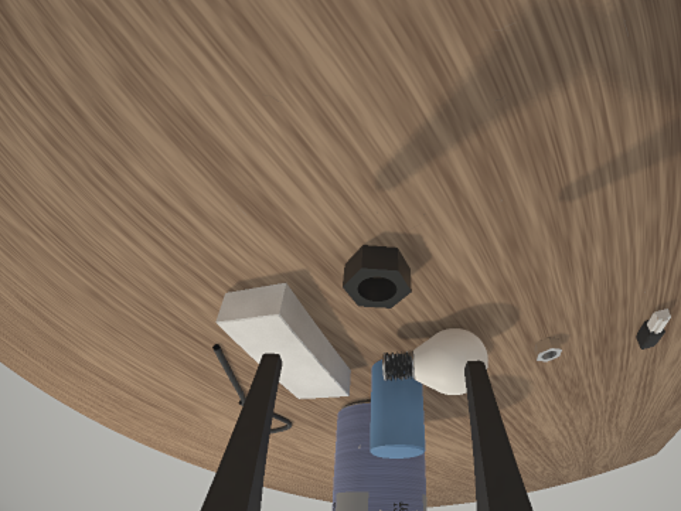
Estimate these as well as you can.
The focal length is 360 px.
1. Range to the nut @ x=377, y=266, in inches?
5.7 in
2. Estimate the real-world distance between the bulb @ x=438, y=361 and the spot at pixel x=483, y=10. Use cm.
15.4 cm
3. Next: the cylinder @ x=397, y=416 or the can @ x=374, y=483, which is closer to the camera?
The cylinder
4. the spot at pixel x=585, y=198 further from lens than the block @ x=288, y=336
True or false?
False
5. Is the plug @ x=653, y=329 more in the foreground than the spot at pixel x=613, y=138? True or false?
False
